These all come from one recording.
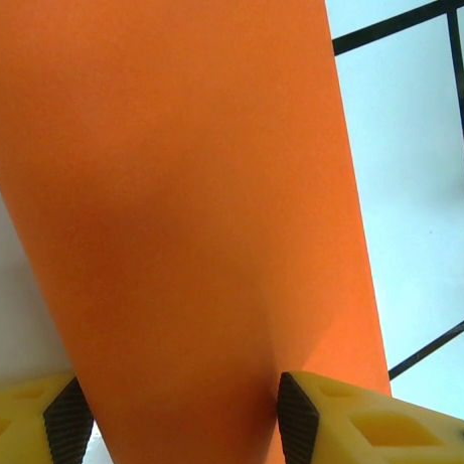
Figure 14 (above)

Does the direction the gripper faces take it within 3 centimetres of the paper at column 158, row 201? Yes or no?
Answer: No.
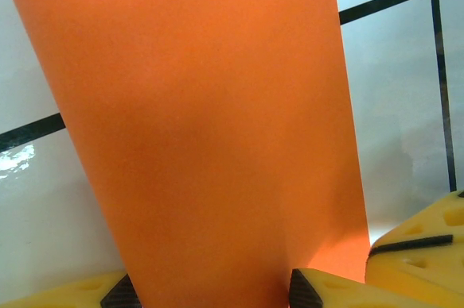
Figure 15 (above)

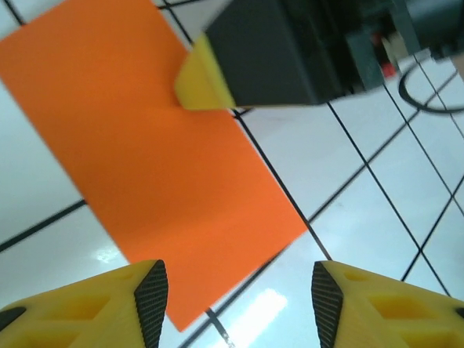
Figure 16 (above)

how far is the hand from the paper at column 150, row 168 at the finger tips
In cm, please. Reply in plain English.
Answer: The paper at column 150, row 168 is 12.0 centimetres away.
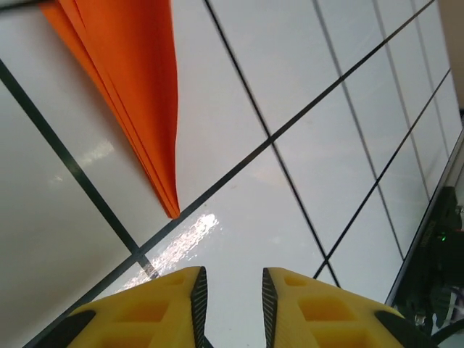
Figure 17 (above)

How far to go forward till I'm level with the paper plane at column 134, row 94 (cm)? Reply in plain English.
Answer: 5.5 centimetres along the approach axis.
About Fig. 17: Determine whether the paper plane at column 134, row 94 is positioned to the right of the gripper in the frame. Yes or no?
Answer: No.
